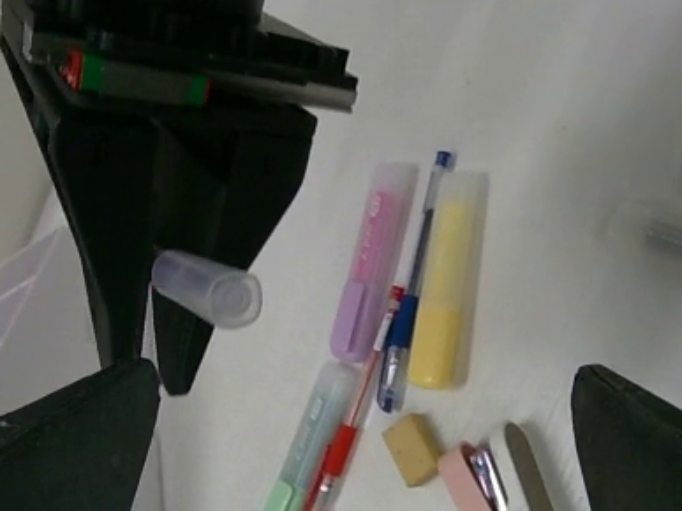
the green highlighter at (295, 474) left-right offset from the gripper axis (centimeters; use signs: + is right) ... -4.7
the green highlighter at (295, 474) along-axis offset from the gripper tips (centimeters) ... 8.9
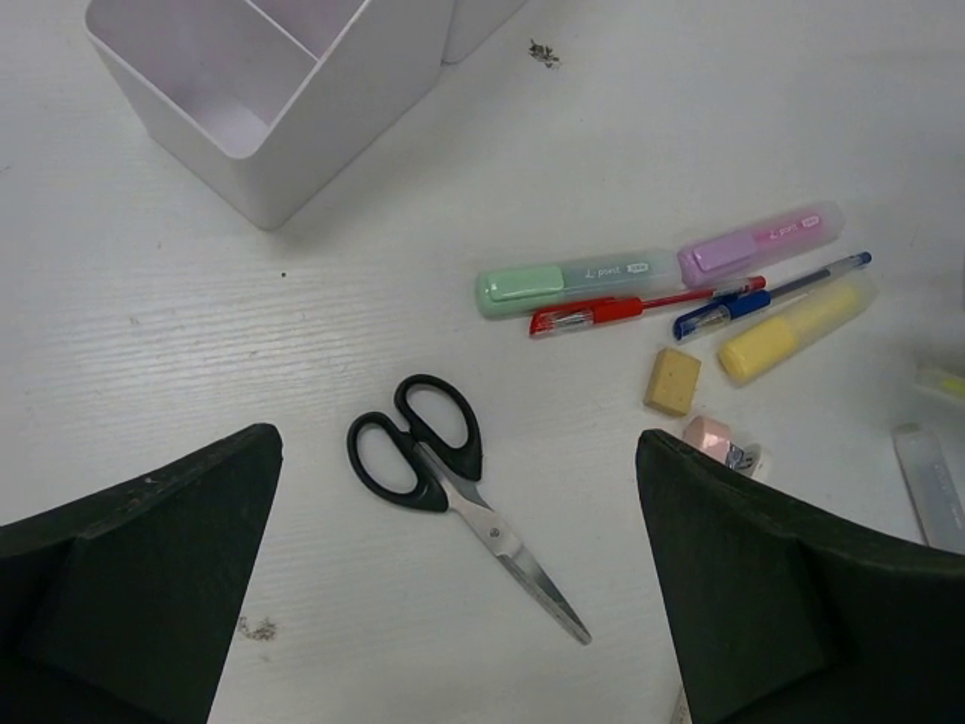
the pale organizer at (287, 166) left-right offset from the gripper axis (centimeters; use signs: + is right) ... -8.1
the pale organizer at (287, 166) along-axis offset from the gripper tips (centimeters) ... 15.8
